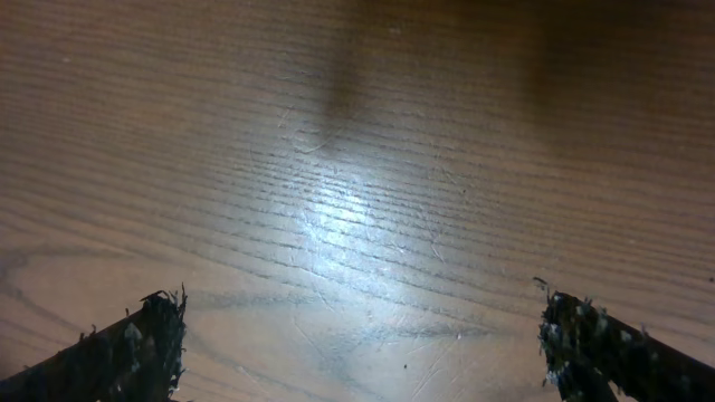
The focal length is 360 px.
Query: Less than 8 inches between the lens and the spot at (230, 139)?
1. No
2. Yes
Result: 2
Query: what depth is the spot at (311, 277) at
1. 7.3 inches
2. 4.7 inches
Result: 1
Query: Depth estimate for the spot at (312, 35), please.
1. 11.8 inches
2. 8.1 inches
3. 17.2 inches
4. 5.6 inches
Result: 4
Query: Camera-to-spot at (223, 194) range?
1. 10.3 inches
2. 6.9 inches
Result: 2
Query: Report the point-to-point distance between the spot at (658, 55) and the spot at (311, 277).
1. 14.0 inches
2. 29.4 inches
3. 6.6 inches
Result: 3
